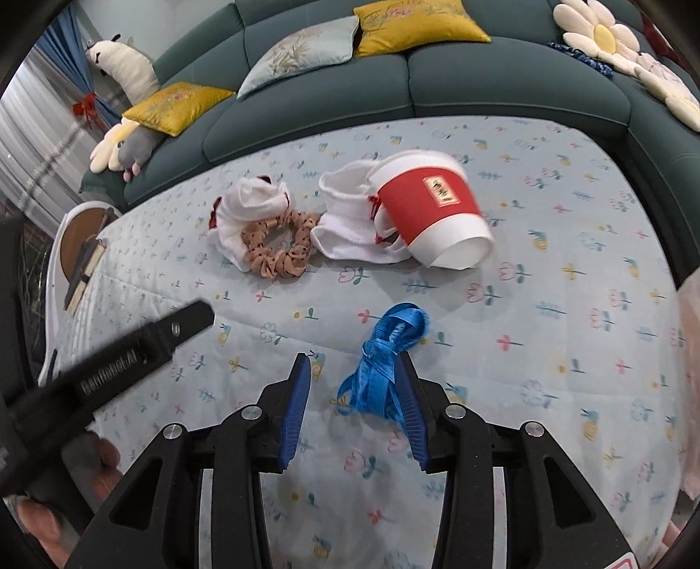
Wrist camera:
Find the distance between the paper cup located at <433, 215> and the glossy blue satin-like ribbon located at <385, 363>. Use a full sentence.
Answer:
The distance separating the paper cup located at <433, 215> and the glossy blue satin-like ribbon located at <385, 363> is roughly 9.2 centimetres.
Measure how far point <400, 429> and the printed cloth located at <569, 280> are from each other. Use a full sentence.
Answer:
The segment joining point <400, 429> and the printed cloth located at <569, 280> has a length of 15.8 centimetres.
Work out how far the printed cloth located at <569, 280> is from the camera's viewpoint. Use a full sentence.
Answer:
The printed cloth located at <569, 280> appears at a camera distance of 15.1 centimetres.
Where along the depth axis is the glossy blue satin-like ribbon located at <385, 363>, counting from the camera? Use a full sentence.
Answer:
The z-distance from the camera to the glossy blue satin-like ribbon located at <385, 363> is 14.5 centimetres.
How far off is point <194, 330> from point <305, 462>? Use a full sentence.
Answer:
The real-world distance between point <305, 462> and point <194, 330> is approximately 11.0 centimetres.
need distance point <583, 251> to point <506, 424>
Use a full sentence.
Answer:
The estimated distance from point <506, 424> to point <583, 251> is 14.6 centimetres.
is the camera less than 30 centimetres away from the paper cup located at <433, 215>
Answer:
Yes.
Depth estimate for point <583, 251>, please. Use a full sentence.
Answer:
Point <583, 251> is at a depth of 15.5 centimetres.
